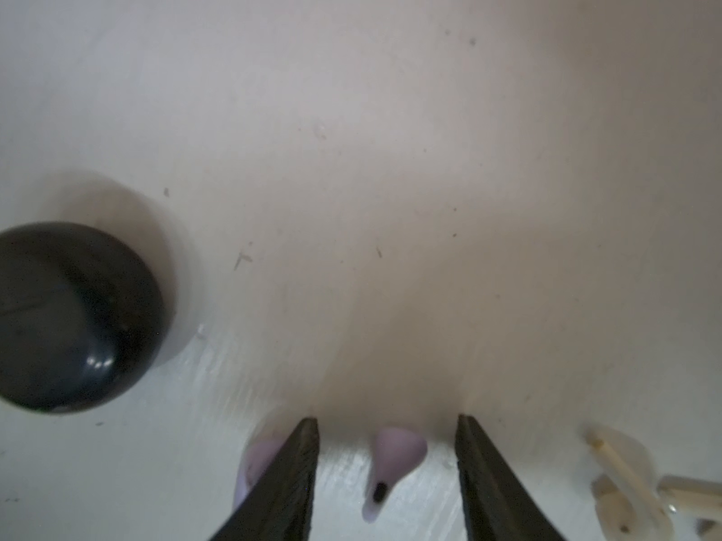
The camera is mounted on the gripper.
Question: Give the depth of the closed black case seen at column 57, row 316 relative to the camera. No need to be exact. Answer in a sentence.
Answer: The closed black case seen at column 57, row 316 sits 84mm from the camera.

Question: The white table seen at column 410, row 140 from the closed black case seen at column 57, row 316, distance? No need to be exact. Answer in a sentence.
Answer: As the crow flies, the white table seen at column 410, row 140 to the closed black case seen at column 57, row 316 is 101mm.

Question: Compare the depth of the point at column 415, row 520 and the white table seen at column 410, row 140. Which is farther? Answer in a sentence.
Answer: Ranking the point at column 415, row 520 and the white table seen at column 410, row 140 by depth, the farther comes out as the point at column 415, row 520.

